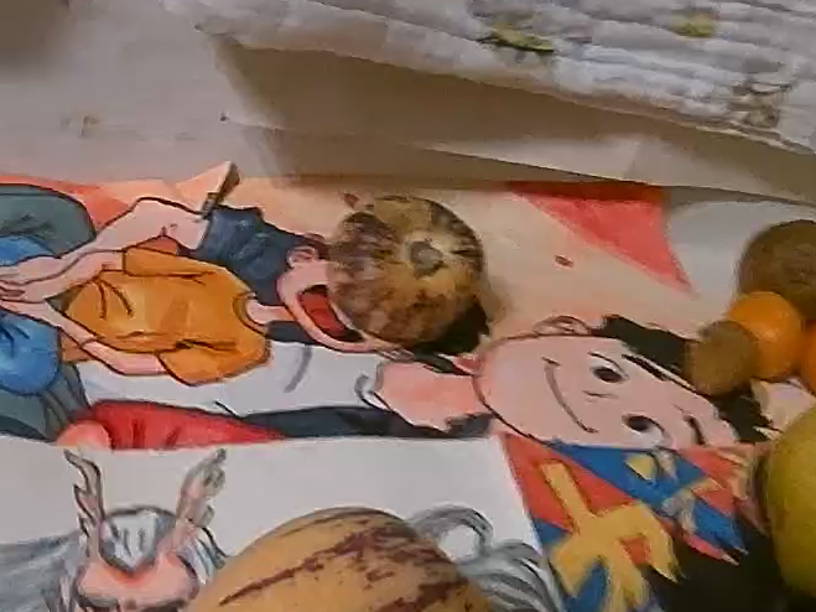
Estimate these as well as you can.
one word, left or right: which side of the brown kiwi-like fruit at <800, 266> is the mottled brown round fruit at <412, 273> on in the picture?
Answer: left
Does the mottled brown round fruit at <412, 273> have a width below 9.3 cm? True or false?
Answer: true
